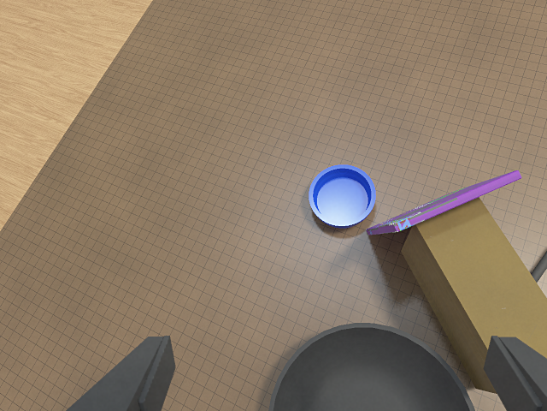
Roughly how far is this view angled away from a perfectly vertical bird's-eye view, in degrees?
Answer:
23°
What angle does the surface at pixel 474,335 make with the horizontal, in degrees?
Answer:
89°
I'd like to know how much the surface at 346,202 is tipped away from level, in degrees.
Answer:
0°
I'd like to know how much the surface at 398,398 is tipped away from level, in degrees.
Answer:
0°
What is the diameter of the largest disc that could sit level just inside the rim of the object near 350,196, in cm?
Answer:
5 cm
